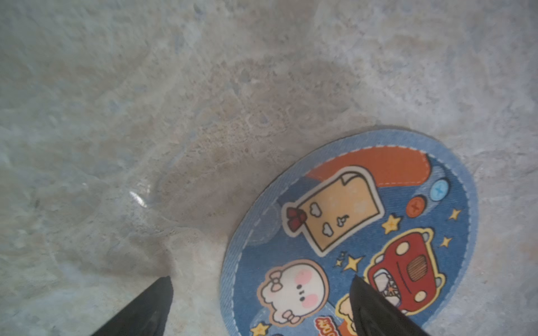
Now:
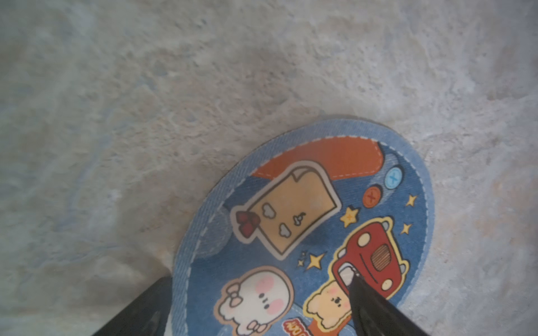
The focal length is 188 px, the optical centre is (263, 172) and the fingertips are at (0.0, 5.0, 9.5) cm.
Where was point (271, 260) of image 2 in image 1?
[312, 255]
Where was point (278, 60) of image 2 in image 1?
[345, 73]
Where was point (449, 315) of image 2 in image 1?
out of view
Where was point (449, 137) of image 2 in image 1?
[502, 155]
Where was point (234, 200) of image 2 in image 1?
[287, 197]
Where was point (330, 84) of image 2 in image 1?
[389, 96]
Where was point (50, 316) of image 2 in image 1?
[127, 280]
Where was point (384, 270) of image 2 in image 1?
[419, 281]
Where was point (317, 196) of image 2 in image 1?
[361, 201]
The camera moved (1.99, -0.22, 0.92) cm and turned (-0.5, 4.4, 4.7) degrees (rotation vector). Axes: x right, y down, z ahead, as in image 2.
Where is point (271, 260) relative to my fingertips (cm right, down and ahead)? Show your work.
Match in image 1: (312, 255)
Lens distortion: small
With the camera's turn undone = (312, 255) rotated by (0.5, -4.4, -4.7) degrees = (303, 248)
Shift in x = 303 - 271 = 32 px
Pixels from centre = 303 - 263 = 40 px
Depth = (focal length * move right - pixels from centre * move ahead) / shift = (188 * 1.99 - 40 * 0.92) / 32 = (374.12 - 36.8) / 32 = 337.32 / 32 = 10.5 cm
Right of the camera ≈ 0.4 cm
Down from the camera ≈ 4.6 cm
Offset = (right, down, depth) - fingertips = (0.4, 4.6, 10.5) - (0.0, 5.0, 9.5) = (0.4, -0.4, 1.0) cm
Would closing now pinch that exact spot? maybe
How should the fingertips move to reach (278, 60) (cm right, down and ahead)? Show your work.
Match in image 1: (345, 73)
Lens distortion: small
With the camera's turn undone = (345, 73) rotated by (0.5, -4.4, -4.7) degrees = (321, 68)
Shift in x = 321 - 278 = 43 px
Pixels from centre = 321 - 263 = 58 px
Depth = (focal length * move right - pixels from centre * move ahead) / shift = (188 * 1.99 - 58 * 0.92) / 43 = (374.12 - 53.36) / 43 = 320.76 / 43 = 7.5 cm
Right of the camera ≈ 0.6 cm
Down from the camera ≈ -4.2 cm
Offset = (right, down, depth) - fingertips = (0.6, -4.2, 7.5) - (0.0, 5.0, 9.5) = (0.6, -9.2, -2.0) cm
Would closing now pinch that exact spot? no
